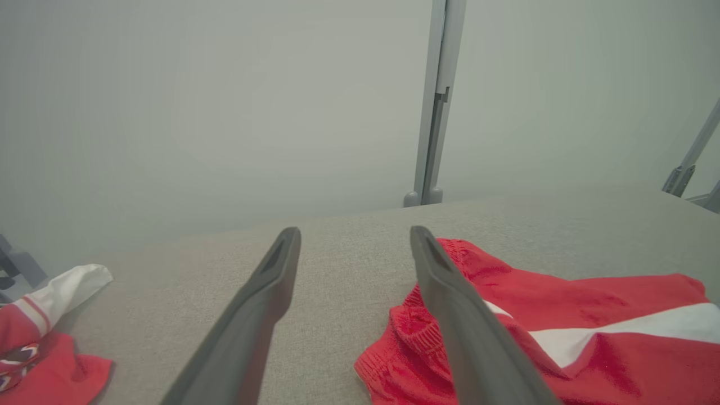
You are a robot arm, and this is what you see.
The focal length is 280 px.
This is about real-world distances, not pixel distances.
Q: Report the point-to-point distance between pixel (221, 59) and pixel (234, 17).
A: approx. 75 mm
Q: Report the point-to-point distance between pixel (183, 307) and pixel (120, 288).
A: approx. 104 mm
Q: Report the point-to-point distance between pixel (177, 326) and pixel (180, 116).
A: approx. 446 mm
